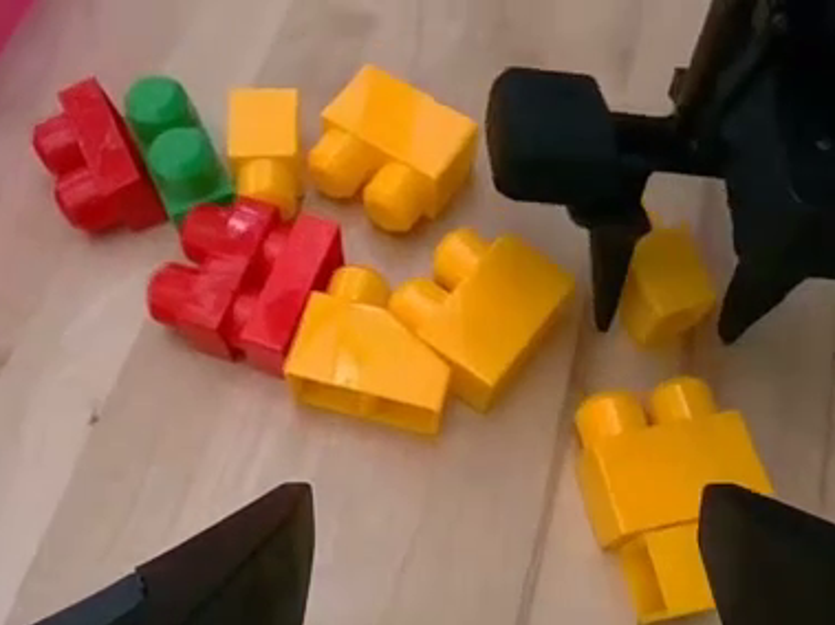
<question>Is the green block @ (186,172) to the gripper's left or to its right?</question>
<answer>left</answer>
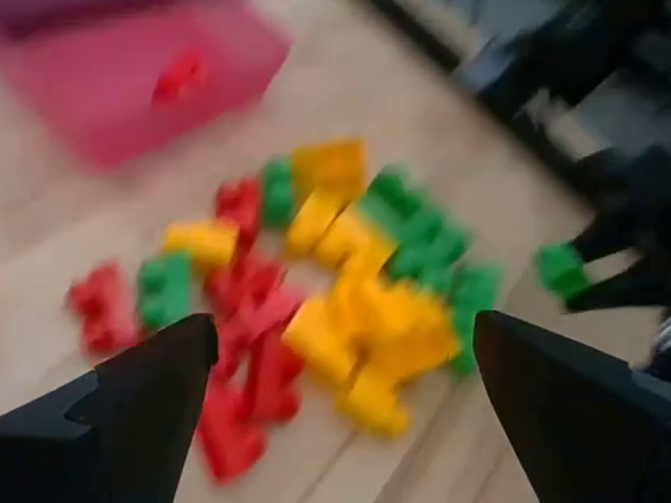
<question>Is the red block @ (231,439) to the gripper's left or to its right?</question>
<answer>left</answer>
